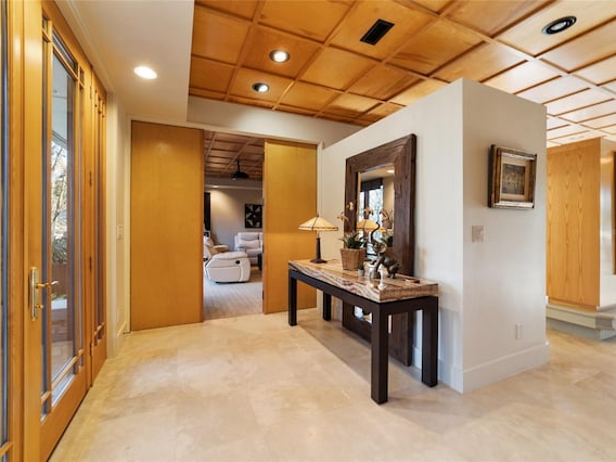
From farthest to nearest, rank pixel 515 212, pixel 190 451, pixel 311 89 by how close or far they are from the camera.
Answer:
pixel 311 89 > pixel 515 212 > pixel 190 451

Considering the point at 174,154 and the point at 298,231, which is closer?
the point at 174,154

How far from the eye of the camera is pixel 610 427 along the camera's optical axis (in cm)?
175

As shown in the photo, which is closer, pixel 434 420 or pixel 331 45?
pixel 434 420

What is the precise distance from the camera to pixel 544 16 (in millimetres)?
2137

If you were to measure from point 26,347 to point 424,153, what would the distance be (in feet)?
9.10

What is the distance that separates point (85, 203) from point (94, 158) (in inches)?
16.6

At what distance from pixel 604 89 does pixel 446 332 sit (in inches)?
136

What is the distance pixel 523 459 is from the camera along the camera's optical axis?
1.49 meters

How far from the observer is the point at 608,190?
11.0ft

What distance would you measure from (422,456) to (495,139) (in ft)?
7.21

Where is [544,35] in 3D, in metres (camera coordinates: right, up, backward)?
(1.90, 1.58, -2.36)

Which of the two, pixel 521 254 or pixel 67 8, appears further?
pixel 521 254

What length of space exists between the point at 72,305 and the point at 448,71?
12.4 feet

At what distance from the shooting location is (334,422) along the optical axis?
1.76 m

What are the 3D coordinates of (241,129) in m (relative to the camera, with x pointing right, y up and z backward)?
(-0.88, 1.33, -3.69)

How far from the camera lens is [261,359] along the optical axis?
2.58 metres

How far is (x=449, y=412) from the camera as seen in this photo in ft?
6.13

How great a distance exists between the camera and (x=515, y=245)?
2.41 metres

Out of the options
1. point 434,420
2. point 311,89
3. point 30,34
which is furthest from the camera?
point 311,89

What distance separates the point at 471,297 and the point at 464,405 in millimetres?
728

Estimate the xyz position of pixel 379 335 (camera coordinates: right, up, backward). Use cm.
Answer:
(48, -72, -197)

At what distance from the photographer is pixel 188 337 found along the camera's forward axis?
10.1ft
